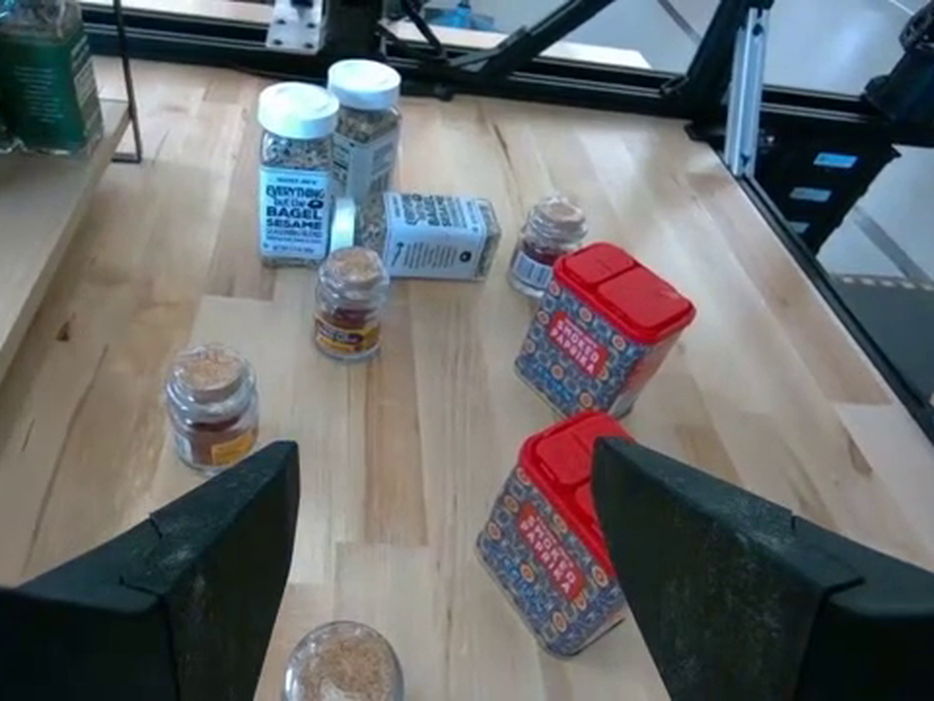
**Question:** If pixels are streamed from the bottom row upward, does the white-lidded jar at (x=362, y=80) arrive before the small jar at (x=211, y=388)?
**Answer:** no

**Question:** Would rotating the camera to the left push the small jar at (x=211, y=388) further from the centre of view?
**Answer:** no

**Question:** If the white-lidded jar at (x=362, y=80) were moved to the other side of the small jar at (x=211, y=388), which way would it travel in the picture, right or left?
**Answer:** left

